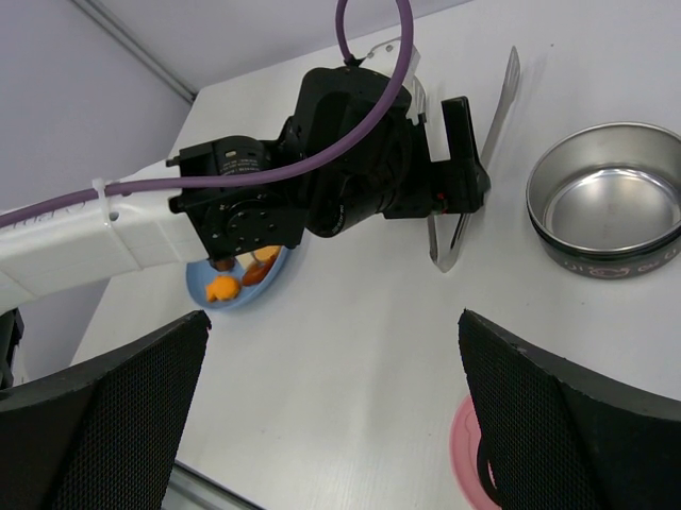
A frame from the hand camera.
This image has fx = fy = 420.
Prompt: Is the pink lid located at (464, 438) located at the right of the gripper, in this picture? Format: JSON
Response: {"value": true}

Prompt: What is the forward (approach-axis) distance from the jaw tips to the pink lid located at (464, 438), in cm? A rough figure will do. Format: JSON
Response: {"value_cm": 3}

